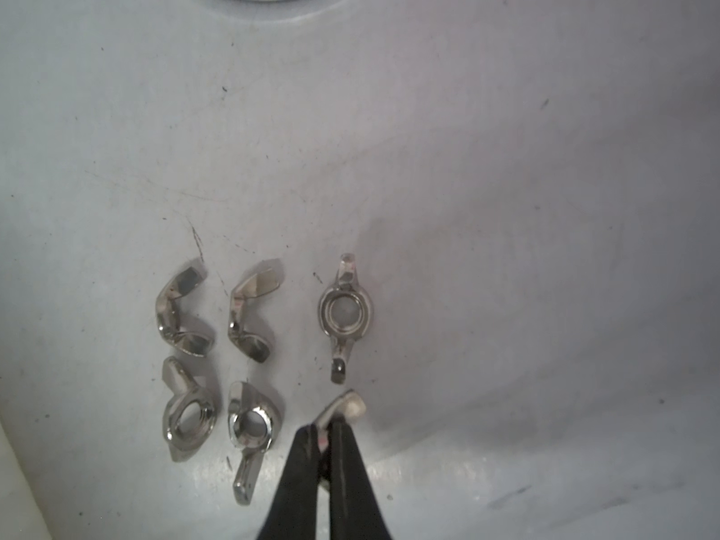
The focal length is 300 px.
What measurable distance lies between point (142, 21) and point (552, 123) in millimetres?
171

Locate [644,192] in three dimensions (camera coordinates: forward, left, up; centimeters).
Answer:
(11.1, -9.3, 2.4)

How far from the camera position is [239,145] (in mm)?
119

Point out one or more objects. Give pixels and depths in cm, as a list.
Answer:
- white marble table (510,186): 11.4 cm

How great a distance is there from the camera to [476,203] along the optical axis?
11.4cm

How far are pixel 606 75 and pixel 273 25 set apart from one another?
0.122 meters

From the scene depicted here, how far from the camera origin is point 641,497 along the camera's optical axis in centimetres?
11.1

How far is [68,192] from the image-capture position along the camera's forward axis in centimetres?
12.3

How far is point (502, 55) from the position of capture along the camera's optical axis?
11.4 cm

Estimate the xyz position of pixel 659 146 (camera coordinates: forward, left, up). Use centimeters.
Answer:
(11.1, -9.7, 3.8)

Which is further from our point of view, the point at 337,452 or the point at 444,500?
the point at 444,500

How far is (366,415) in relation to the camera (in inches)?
4.53

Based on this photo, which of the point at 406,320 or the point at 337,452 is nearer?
the point at 337,452

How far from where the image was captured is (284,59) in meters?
0.119

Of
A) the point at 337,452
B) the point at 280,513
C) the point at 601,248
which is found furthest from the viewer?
the point at 601,248

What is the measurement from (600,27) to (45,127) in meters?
0.228

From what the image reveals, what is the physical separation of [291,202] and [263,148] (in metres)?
0.024

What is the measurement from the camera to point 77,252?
12.3 centimetres
